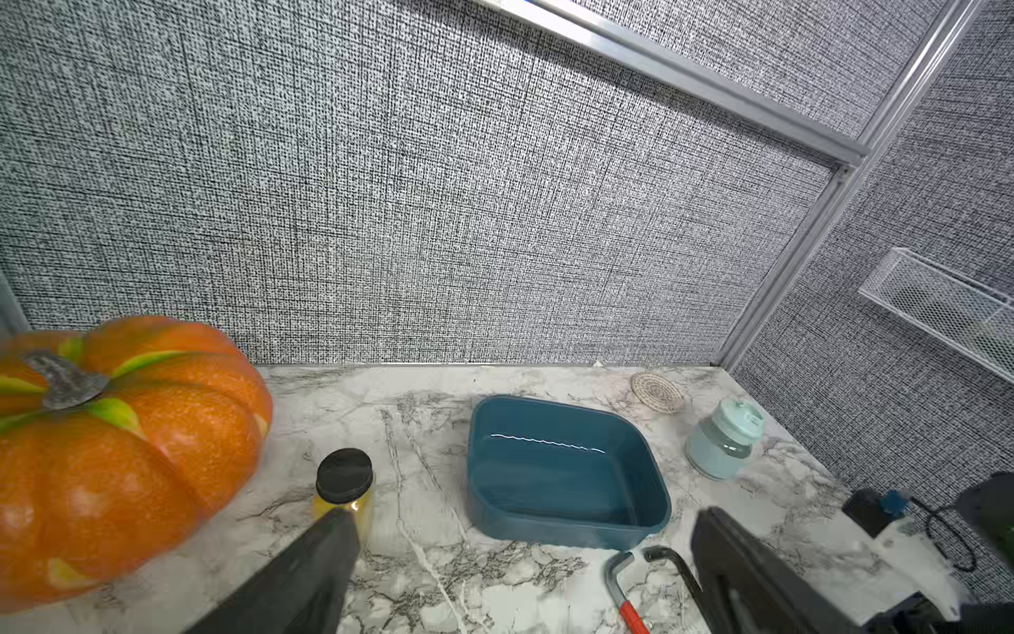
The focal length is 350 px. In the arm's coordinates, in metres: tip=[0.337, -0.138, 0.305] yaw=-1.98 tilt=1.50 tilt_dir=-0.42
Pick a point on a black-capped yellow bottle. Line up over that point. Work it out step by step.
Black-capped yellow bottle: at (344, 482)
Where the gripper would land: below the picture
Offset right in the picture ≈ -0.094 m
Offset up in the picture ≈ 0.129 m
Picture right, in the arm's axes = (cos(yaw), sin(yaw)) = (cos(-1.98), sin(-1.98)) = (-0.398, -0.917)
Picture up, in the arm's axes = (-sin(yaw), cos(yaw)) = (0.917, -0.398)
Move = offset right * picture right + offset up * picture up = -0.094 * (-0.398, -0.917) + 0.129 * (0.917, -0.398) = (0.156, 0.035) m
Goal = tip + move = (0.337, -0.138) + (0.156, 0.035) = (0.493, -0.103) m
Distance to move = sqrt(0.156^2 + 0.035^2) = 0.160 m
Lined up already (within 0.02 m)? 0.160 >= 0.02, so no
